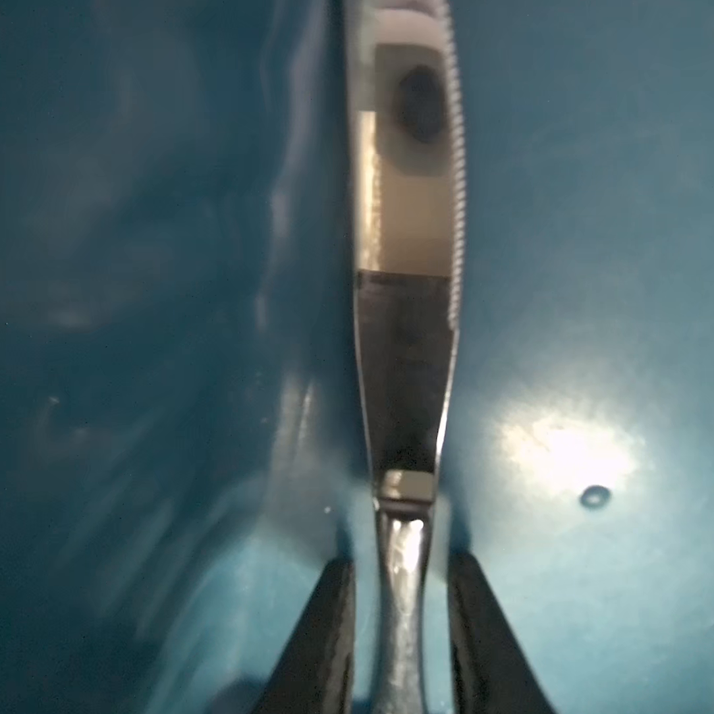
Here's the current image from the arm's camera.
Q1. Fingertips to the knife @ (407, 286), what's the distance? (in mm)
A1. 63 millimeters

